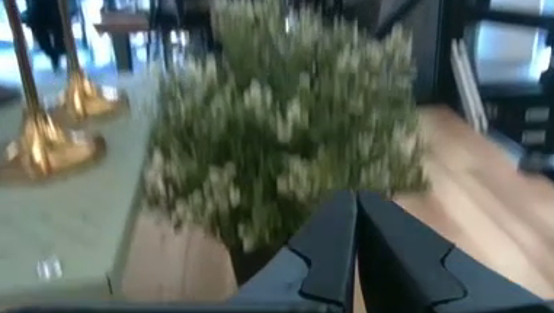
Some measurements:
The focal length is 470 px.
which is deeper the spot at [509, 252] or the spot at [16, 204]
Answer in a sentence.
That's the spot at [509, 252].
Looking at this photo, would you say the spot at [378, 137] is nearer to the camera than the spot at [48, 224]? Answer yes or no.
no
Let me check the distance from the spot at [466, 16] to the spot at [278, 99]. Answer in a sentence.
They're about 64.2 centimeters apart.
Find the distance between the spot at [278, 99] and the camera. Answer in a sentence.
That's 25.5 centimeters.
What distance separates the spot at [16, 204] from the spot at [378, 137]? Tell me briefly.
Approximately 19.6 centimeters.
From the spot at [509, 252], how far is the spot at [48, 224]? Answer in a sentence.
My estimate is 38.1 centimeters.
